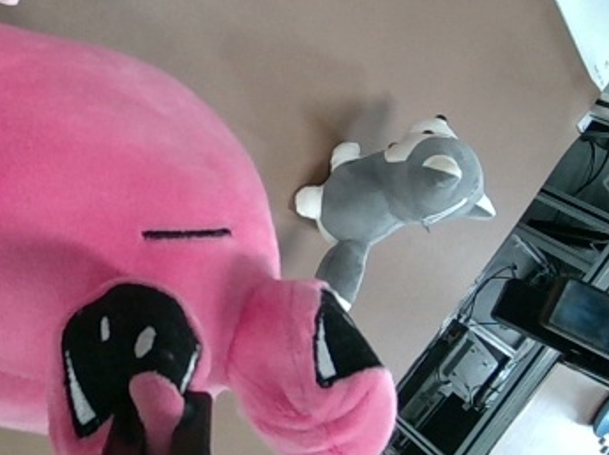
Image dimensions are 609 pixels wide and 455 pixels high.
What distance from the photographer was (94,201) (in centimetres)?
18.5

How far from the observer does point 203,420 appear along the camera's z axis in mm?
147

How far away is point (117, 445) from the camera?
133mm

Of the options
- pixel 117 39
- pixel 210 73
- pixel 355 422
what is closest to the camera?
pixel 355 422

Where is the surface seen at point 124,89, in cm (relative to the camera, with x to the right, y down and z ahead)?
(-5.6, -4.4, 20.8)

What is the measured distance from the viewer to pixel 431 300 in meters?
1.141

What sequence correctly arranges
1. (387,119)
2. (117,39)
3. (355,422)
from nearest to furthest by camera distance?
(355,422) → (117,39) → (387,119)

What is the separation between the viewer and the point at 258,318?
0.616ft

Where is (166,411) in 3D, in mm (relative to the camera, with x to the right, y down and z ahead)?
(-29, 39, 142)

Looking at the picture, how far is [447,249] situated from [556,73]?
12.45 inches

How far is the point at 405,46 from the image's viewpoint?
0.835 metres

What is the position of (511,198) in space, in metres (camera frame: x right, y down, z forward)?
(0.335, -0.050, 1.183)

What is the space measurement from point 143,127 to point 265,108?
1.773 ft

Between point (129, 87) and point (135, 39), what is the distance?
0.410m

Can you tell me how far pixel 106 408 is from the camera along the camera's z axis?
0.480 feet

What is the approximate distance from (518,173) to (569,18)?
0.827ft

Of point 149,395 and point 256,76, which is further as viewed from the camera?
point 256,76

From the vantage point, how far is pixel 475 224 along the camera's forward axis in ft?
3.700

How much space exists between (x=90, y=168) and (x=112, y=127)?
1.5 centimetres

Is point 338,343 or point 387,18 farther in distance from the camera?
point 387,18

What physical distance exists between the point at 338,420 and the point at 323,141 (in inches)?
25.85

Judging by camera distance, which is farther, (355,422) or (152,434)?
(355,422)

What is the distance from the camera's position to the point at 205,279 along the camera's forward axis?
188 mm
